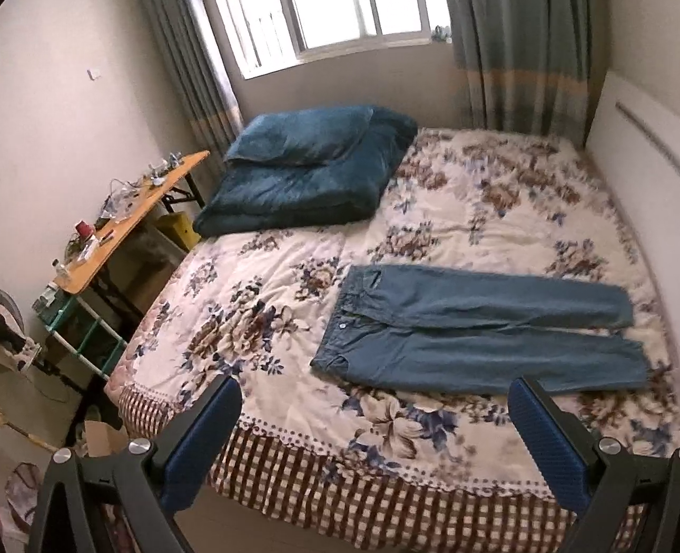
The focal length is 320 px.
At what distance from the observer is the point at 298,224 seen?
1206mm

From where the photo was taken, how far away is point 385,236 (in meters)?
1.048

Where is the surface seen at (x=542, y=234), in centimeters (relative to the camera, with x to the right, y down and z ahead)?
(63.9, -13.8, 87.3)

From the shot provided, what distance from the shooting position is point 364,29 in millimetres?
1493

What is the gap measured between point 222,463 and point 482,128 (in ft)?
6.161

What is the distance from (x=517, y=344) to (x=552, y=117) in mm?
1408

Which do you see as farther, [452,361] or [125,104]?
[125,104]

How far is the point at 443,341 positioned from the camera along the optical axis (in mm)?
719

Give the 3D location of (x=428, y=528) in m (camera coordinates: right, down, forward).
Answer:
(0.145, 0.451, 0.429)

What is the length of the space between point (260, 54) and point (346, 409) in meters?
2.295

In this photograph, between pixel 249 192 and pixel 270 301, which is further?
pixel 249 192

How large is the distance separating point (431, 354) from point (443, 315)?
115mm

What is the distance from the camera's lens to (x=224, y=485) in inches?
23.04

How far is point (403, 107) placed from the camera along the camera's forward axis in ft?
5.504

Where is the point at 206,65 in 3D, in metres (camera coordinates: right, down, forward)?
(-0.923, -1.392, 1.669)

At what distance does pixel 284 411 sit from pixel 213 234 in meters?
0.949

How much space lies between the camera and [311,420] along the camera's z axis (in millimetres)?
654

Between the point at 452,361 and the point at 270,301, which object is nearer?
the point at 452,361

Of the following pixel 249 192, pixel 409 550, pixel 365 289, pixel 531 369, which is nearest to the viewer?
pixel 409 550

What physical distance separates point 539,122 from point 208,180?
2.341m

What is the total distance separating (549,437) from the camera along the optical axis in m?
0.083

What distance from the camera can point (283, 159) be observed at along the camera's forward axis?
4.250 ft

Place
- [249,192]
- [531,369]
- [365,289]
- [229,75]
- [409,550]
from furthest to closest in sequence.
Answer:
[229,75] → [249,192] → [365,289] → [531,369] → [409,550]
